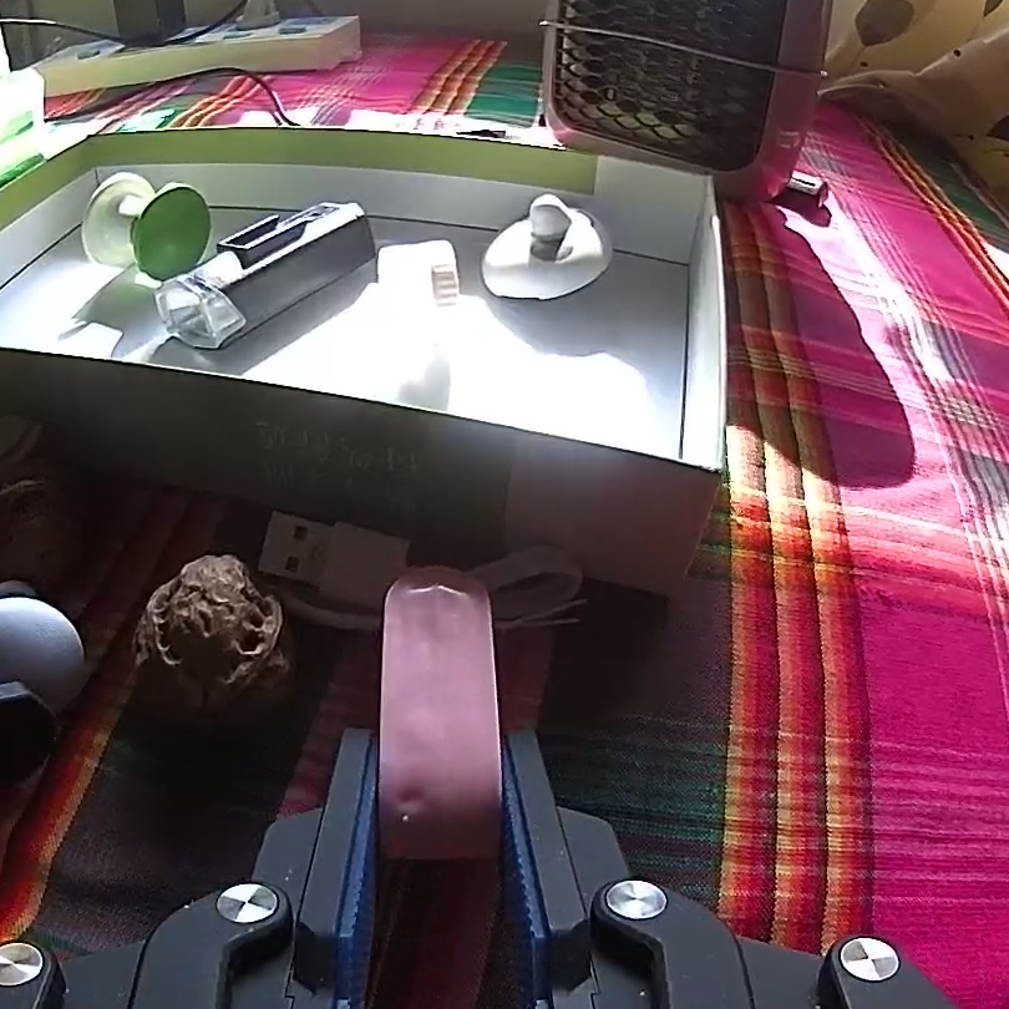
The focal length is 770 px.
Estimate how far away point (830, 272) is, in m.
0.248
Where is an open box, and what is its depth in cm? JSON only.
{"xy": [312, 450], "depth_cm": 14.5}
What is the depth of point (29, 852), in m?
0.117
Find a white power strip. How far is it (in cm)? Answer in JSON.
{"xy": [199, 47], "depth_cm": 41.3}
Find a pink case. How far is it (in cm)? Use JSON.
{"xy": [439, 724], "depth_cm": 11.0}
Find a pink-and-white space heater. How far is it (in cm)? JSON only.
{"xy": [688, 45], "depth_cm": 23.3}
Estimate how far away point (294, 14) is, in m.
0.456
